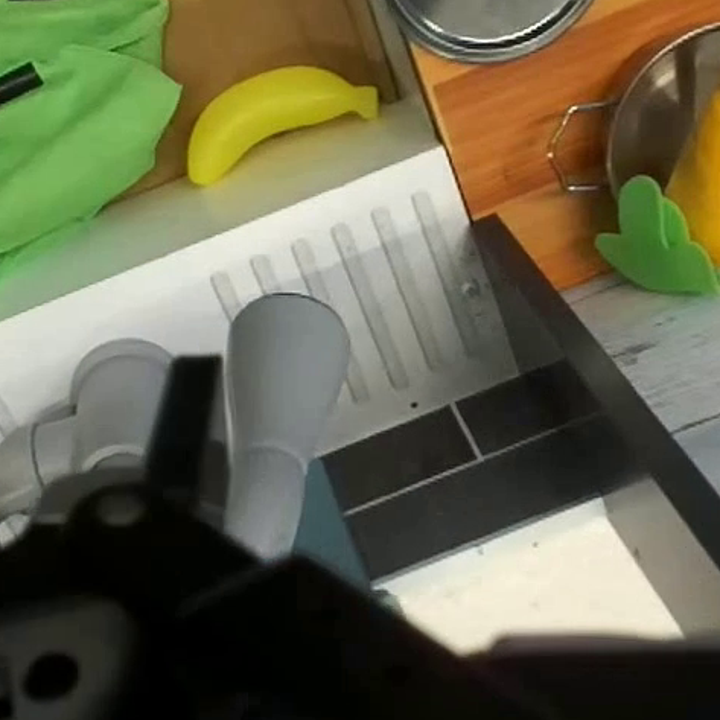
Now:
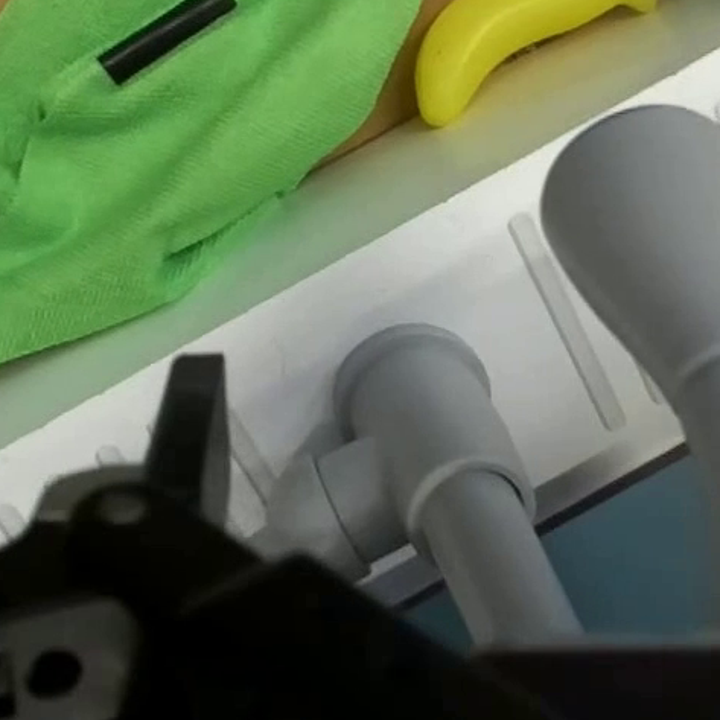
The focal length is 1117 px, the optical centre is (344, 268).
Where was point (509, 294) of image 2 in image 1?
[207, 326]
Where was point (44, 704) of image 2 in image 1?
on the gripper
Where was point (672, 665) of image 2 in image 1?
on the gripper
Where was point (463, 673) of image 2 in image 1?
on the gripper
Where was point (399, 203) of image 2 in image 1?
[140, 250]
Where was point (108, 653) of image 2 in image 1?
on the gripper
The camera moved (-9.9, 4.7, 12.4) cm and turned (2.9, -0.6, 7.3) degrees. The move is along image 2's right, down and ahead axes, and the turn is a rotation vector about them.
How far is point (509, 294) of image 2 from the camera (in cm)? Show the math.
In image 1: (207, 326)
Lens distortion: small
With the camera's turn undone = (207, 326) rotated by (-2.9, 0.6, -7.3) degrees = (230, 399)
Disparity in x = 230 − 509 = -279 px
Pixels from centre = 230 − 344 = -114 px
Depth = (focal length × move right − pixels from centre × move ahead) ÷ disparity = (1117 × (-9.9) − (-114) × 12.4) ÷ (-279) = (-11058.3 − (-1413.6)) ÷ (-279) = -9644.7 ÷ (-279) = 34.6 cm
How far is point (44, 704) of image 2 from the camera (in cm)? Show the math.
In image 1: it moves with the camera, so can't triangulate
Depth by eye ≈ 11.3 cm
